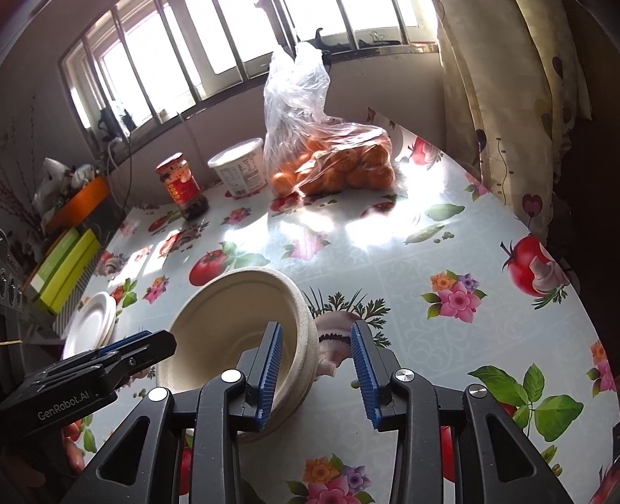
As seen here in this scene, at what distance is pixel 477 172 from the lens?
0.50 metres

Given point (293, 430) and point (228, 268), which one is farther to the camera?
point (228, 268)

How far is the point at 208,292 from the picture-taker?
196 mm

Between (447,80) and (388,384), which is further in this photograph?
(447,80)

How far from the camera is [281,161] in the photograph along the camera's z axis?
15.10 inches

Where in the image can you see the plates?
(91, 325)

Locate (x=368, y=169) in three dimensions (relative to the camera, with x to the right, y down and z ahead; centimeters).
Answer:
(8.3, -11.9, 33.6)

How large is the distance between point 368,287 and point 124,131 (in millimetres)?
826

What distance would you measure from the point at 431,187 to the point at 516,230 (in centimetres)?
14.3

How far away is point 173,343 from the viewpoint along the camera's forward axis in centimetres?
14.3

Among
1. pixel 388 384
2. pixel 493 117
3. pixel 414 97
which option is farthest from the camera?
pixel 414 97

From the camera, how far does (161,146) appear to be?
0.58 meters

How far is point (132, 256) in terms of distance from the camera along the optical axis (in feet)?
1.54

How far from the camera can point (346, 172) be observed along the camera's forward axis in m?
0.35

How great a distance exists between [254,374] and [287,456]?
0.11m

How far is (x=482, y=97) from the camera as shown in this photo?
0.938 feet

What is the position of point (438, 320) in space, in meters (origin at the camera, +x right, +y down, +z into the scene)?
(0.104, 0.054, 0.176)

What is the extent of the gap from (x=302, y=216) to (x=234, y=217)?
140 millimetres

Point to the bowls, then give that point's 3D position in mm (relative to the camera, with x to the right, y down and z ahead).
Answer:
[234, 312], at (-65, 51, 200)
